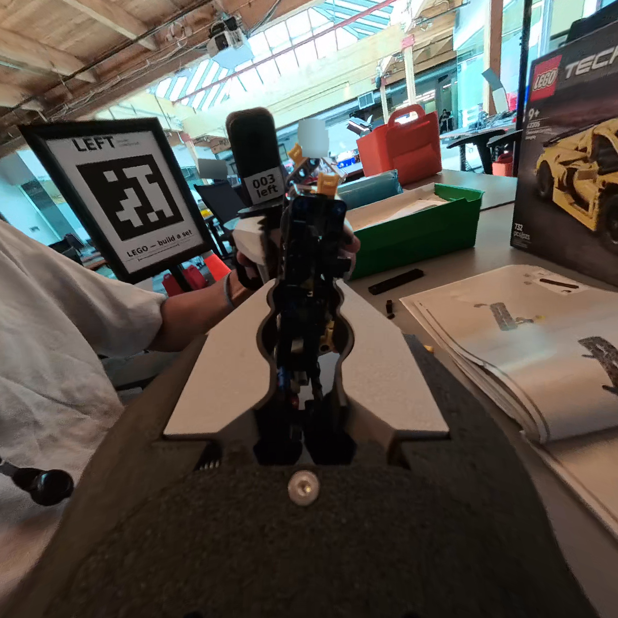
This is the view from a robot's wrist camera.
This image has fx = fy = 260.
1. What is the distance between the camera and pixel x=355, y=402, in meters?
0.070 meters, roughly.
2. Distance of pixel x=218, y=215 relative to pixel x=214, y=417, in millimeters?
I'd say 1393 millimeters.
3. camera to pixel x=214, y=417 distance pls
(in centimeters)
About 6.6 centimeters from the camera.
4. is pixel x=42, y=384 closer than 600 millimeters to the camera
yes
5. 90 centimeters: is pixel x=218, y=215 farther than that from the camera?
yes
